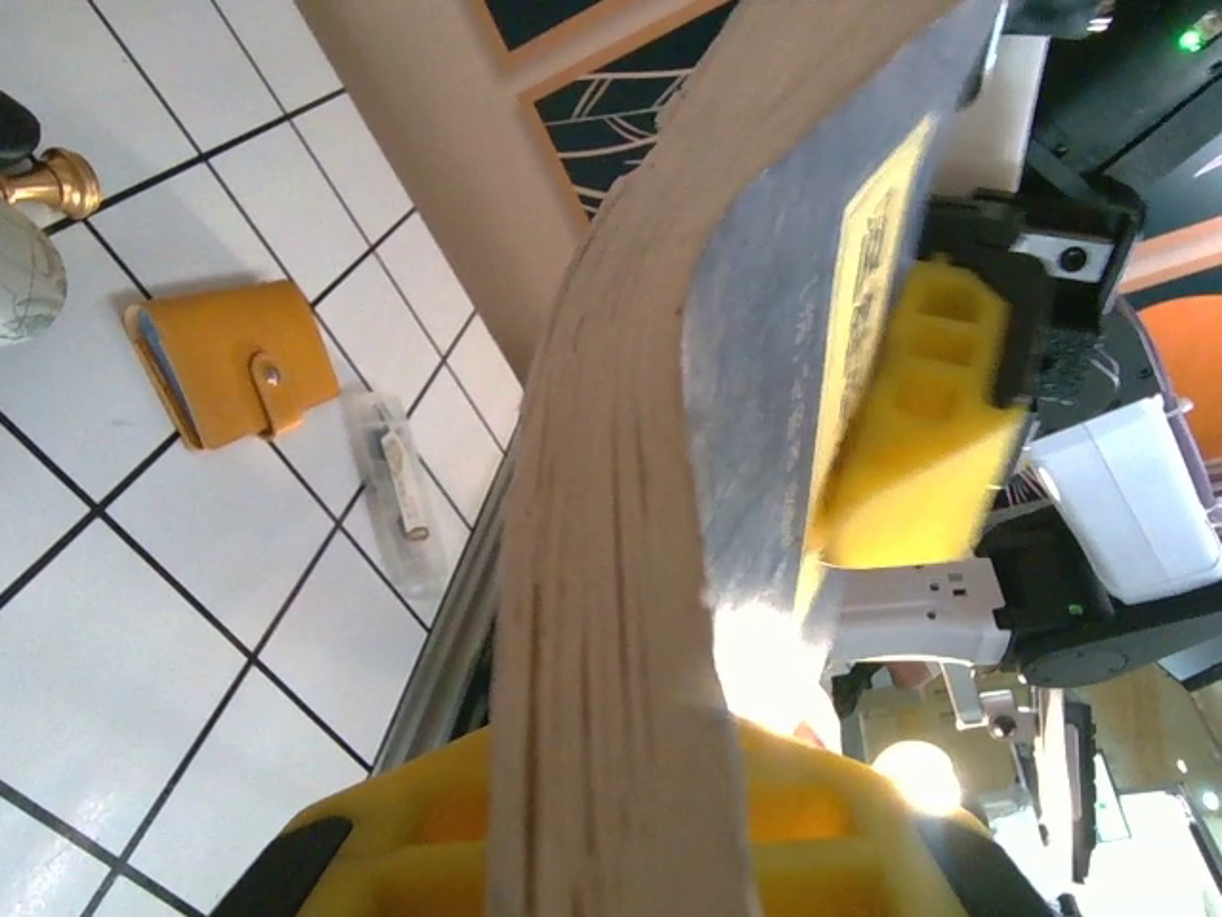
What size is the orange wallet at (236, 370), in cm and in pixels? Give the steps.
Real size ≈ 7.8 cm
Opposite edges: (210, 292), (259, 437)
Apparent size = √((259 - 210)² + (437 - 292)²) = 153 px
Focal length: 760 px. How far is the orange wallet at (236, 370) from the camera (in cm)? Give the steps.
Distance = focal length × real size / apparent size = 760 × 7.8 / 153 = 38.7 cm
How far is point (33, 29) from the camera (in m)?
0.354
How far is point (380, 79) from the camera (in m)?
0.619
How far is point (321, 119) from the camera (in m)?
0.545
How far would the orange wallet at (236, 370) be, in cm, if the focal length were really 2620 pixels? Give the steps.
Distance = focal length × real size / apparent size = 2620 × 7.8 / 153 = 133.6 cm
